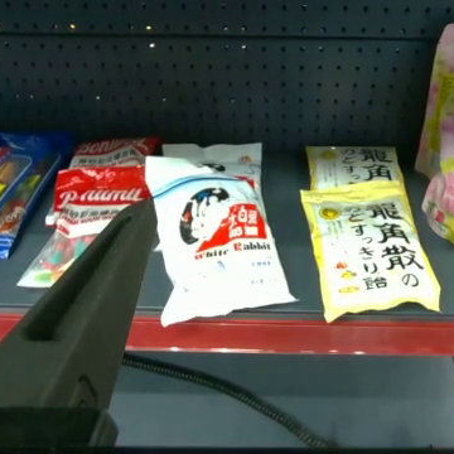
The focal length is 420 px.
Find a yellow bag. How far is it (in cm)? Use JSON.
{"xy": [376, 271], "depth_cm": 42.2}
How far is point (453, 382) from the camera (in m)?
0.73
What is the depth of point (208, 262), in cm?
40.4
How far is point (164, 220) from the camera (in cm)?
43.3
